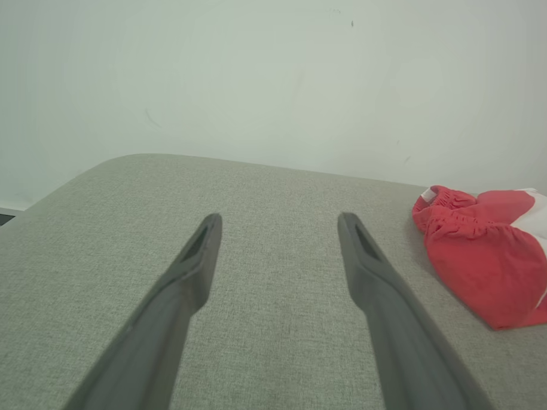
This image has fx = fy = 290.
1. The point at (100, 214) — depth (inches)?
~13.0in
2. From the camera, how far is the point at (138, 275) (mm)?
~251mm
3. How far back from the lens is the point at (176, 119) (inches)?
~25.3in
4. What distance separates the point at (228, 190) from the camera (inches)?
~15.5in
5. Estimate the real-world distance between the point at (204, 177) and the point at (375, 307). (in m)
~0.381m
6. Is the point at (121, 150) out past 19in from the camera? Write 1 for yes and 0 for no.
1
